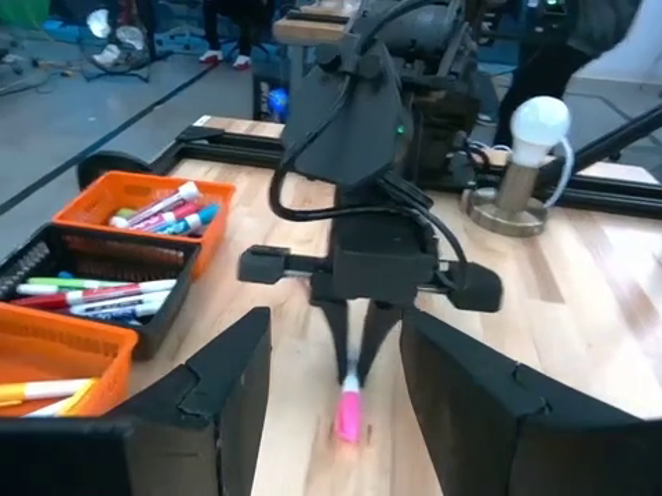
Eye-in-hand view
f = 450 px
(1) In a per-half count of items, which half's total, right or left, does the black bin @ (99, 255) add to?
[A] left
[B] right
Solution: A
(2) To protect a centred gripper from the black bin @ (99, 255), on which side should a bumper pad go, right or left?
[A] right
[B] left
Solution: B
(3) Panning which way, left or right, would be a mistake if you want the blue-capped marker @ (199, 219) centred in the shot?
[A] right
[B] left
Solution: A
